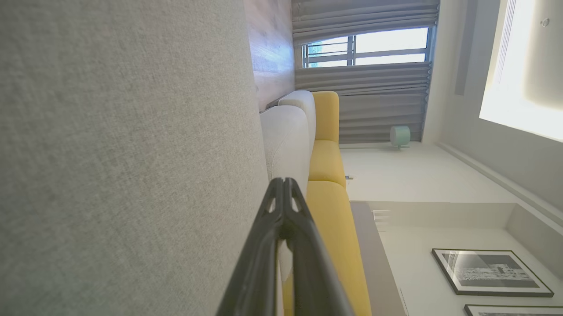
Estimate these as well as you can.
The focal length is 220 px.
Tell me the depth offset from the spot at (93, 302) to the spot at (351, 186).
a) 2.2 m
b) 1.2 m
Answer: a
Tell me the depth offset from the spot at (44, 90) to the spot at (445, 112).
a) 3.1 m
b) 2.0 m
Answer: a
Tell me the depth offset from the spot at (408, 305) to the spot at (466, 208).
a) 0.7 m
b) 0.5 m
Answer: b
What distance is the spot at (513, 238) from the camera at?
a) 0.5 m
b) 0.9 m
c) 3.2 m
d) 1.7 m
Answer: d
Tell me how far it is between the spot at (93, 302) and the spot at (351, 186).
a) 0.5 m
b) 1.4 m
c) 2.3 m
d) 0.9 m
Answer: c
